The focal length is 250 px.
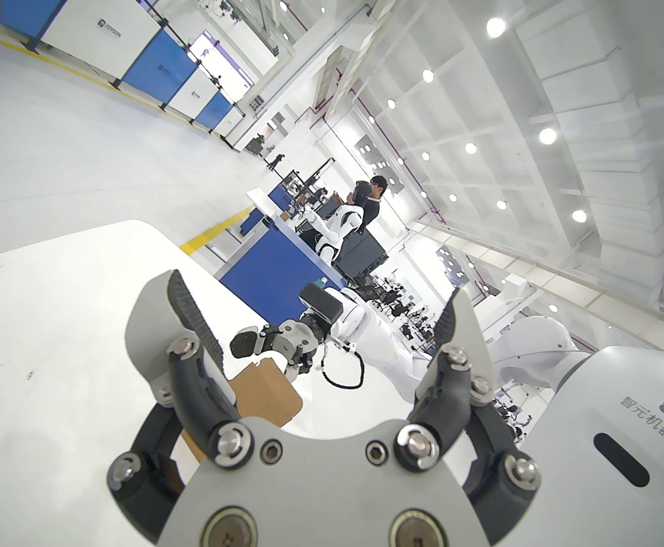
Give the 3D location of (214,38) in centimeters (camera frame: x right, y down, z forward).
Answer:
(-208.5, -463.6, 441.8)

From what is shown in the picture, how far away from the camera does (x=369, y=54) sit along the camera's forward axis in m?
5.172

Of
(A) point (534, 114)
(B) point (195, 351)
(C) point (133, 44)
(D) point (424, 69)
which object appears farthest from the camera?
(D) point (424, 69)

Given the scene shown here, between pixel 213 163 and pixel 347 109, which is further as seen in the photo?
pixel 347 109

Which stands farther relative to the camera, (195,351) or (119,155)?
(119,155)

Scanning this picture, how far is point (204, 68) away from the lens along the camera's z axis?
13.290 feet

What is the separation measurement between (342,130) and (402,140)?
1.592 m

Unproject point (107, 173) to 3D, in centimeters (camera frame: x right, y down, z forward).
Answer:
(-165.7, -82.2, 180.6)

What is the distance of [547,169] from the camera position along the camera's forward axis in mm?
3617

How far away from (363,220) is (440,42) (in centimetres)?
351.0

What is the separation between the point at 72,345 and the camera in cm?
29.0

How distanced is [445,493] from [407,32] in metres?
5.894

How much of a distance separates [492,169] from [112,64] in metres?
6.169

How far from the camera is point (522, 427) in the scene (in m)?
4.813

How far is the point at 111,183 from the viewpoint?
1.762 m

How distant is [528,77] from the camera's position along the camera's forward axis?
3048 millimetres

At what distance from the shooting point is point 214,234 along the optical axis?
2563 mm

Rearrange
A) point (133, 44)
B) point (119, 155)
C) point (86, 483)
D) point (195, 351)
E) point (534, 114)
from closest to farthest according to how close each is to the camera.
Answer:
point (195, 351) < point (86, 483) < point (119, 155) < point (133, 44) < point (534, 114)

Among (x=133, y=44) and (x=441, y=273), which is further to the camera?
(x=441, y=273)

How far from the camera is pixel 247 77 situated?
5236 millimetres

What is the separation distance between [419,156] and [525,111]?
2.947m

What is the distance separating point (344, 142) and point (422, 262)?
11.927 ft

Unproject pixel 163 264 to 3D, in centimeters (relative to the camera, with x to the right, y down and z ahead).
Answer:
(-35.1, -3.5, 53.4)
